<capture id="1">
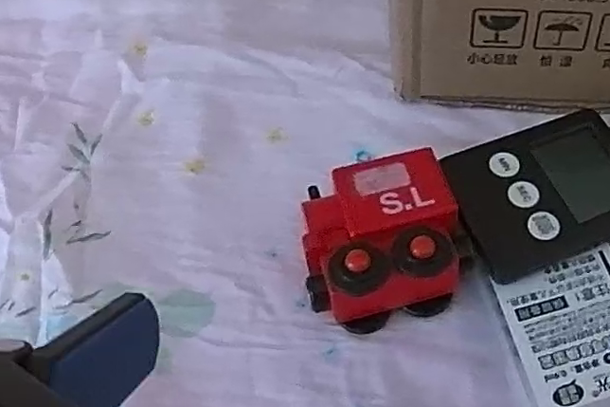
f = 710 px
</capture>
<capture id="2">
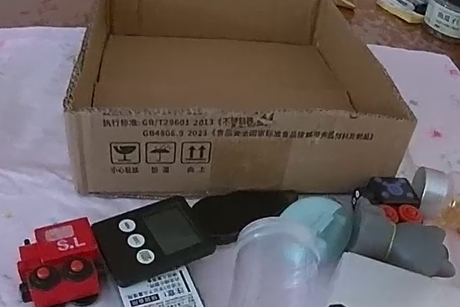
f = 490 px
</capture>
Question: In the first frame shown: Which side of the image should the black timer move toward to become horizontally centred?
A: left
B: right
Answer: A

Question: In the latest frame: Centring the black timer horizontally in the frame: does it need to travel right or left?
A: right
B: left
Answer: A

